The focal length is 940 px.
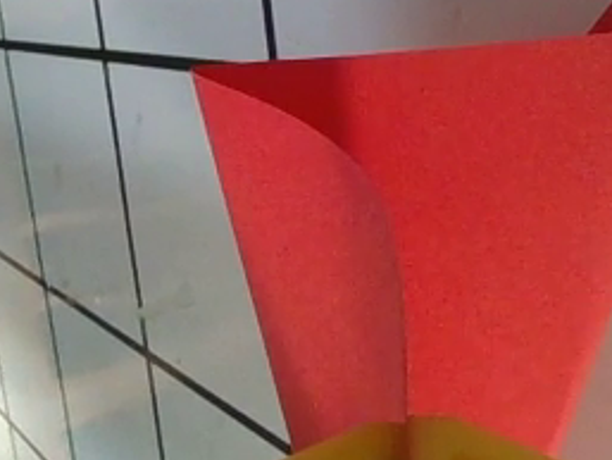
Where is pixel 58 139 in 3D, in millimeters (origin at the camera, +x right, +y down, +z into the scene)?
(-90, -34, 350)

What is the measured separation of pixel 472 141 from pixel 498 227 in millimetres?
12

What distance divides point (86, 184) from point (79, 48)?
0.162 feet

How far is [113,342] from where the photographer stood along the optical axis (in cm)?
35.1

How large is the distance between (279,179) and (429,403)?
0.120ft

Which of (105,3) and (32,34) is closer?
(105,3)

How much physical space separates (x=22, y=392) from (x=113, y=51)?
0.244 metres

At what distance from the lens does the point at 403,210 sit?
0.118 metres

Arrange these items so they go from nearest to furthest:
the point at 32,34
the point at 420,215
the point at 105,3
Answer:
the point at 420,215, the point at 105,3, the point at 32,34

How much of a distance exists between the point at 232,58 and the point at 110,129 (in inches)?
3.44

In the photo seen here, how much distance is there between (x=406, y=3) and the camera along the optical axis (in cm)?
17.0

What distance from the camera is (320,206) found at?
0.126 meters

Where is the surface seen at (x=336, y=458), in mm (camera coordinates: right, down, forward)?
(3, 20, 85)

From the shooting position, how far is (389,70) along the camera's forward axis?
11.6 cm

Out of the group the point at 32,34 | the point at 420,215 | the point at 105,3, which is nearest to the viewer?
the point at 420,215

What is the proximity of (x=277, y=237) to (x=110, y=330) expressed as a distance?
0.222m

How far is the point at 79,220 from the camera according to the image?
35.0cm

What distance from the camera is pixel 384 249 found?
0.116 m

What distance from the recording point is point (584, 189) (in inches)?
4.71

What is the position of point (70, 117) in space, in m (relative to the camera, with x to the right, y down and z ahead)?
(-0.081, -0.039, 0.332)

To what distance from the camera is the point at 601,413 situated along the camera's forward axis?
0.156m

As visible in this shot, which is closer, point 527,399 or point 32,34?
point 527,399
